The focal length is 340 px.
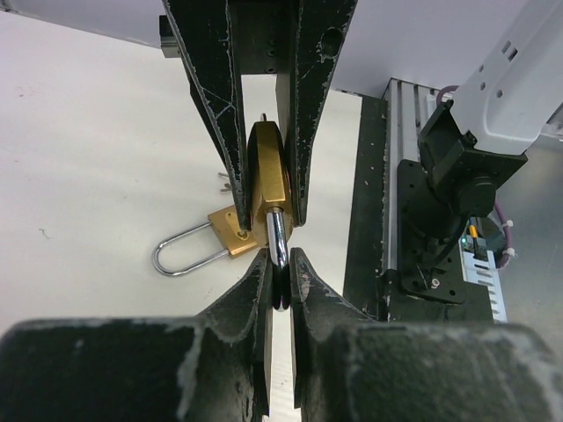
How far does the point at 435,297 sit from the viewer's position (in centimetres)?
34.7

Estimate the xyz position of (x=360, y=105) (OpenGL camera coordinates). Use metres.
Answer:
(0.117, 0.169, -0.549)

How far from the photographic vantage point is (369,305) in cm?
36.1

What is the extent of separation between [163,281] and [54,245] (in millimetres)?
115

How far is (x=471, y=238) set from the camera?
1.351 ft

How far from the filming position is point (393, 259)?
378 mm

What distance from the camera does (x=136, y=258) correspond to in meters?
0.338

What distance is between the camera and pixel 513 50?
241 mm

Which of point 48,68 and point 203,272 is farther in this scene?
point 48,68

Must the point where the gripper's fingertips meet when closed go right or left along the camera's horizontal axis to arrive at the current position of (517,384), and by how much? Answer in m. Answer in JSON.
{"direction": "right", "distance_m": 0.023}

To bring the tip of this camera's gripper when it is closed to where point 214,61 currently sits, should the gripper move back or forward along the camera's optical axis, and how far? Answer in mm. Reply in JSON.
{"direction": "back", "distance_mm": 40}

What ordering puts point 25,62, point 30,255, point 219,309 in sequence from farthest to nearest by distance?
point 25,62
point 30,255
point 219,309

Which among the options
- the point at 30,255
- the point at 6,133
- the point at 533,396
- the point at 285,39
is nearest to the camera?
the point at 533,396

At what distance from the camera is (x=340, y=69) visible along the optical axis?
0.603 meters

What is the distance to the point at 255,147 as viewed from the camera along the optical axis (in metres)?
0.137

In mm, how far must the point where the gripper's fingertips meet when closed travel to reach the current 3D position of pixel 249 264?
209

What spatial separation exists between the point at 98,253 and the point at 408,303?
31.4 cm

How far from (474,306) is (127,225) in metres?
0.370

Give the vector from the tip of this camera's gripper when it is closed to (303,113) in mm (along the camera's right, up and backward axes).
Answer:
(9, 54, 25)

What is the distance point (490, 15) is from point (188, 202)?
0.509 m

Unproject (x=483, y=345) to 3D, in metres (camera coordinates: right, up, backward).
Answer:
(0.019, -0.013, -0.033)

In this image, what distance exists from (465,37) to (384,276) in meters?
0.414

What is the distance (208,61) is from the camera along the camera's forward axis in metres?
0.109

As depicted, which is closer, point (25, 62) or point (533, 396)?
point (533, 396)

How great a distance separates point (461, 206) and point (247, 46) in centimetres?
24.6

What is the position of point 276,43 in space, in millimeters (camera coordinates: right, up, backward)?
(-4, 71, -145)

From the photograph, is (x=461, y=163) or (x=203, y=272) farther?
(x=203, y=272)
